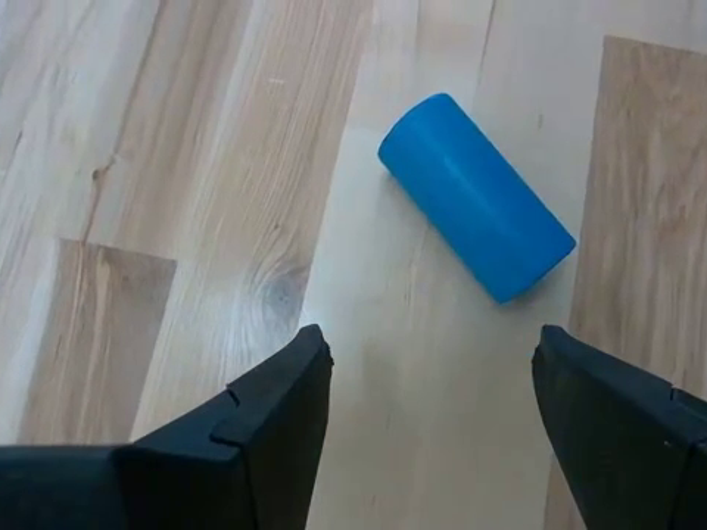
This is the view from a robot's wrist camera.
Prompt: Checking: how far is the surface at [364, 368] from my camera right now?
Response: 15.2 centimeters

Prompt: Distance from camera to the blue cylinder at [477, 196]: does it exceed 19 centimeters?
Response: no

Prompt: How far does the surface at [177, 40] lie from the point of view of this shot?
Response: 17.7 centimeters

Prompt: Camera-to-surface at [295, 321] range?
Response: 15.5 centimeters

Prompt: What depth does the camera see the surface at [24, 211] at?
Response: 16.6 centimeters

